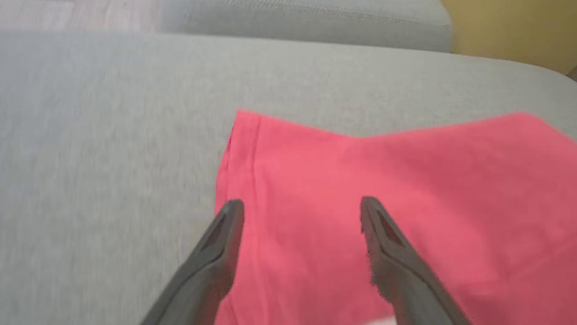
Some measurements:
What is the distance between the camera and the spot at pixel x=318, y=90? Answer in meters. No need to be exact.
approx. 0.28 m
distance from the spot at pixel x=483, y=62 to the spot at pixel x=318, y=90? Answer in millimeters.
approx. 312 mm
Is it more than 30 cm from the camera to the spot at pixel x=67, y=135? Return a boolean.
false
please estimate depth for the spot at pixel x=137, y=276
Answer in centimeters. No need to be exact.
approx. 15 cm
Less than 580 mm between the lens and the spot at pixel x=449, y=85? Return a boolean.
true
